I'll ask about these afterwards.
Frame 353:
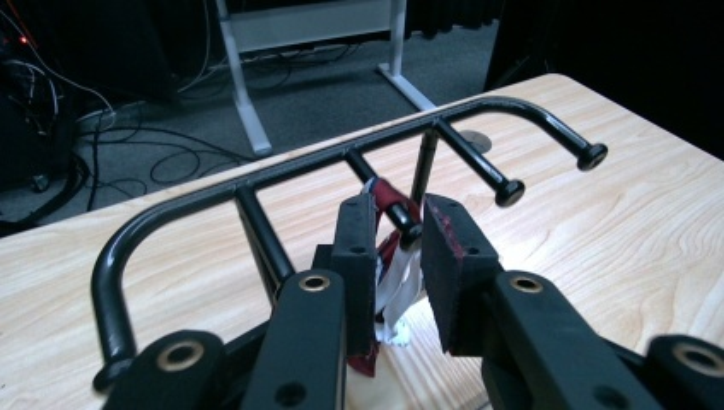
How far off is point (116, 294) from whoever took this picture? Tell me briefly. The range from the camera to point (116, 294) is 104 millimeters.
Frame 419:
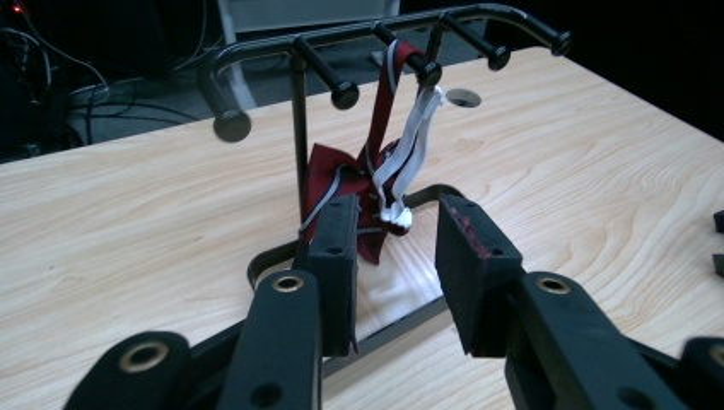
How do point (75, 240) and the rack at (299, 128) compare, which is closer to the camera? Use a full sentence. Of point (75, 240) and the rack at (299, 128), the one in front from the camera's view is the rack at (299, 128).
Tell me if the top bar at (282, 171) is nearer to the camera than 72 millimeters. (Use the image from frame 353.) no
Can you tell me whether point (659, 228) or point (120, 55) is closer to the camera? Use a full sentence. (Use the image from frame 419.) In the depth comparison of point (659, 228) and point (120, 55), the closer one is point (659, 228).
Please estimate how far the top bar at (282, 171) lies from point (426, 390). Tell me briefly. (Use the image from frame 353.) The top bar at (282, 171) and point (426, 390) are 197 millimeters apart.
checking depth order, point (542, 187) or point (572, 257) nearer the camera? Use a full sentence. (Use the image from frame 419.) Measured from the camera, the closer of point (542, 187) and point (572, 257) is point (572, 257).
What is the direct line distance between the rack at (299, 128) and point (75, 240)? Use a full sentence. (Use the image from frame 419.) As the crow flies, the rack at (299, 128) to point (75, 240) is 241 millimeters.
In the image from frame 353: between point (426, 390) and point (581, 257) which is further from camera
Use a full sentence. Between point (426, 390) and point (581, 257), the object deeper in the scene is point (581, 257).
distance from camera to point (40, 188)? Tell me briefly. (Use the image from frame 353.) The z-distance from the camera to point (40, 188) is 1247 millimeters.
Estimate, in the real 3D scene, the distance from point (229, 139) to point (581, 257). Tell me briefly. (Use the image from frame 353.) The 3D distance between point (229, 139) and point (581, 257) comes to 1357 millimeters.
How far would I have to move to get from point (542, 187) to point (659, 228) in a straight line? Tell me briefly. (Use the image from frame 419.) The 3D distance between point (542, 187) and point (659, 228) comes to 116 millimeters.
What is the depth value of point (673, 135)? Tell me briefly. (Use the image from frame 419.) The distance between the lens and point (673, 135) is 480 millimeters.
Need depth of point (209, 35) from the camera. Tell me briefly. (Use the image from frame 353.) Point (209, 35) sits 1598 millimeters from the camera.
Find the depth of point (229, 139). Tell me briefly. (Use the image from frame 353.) The range from the camera to point (229, 139) is 1453 millimeters.
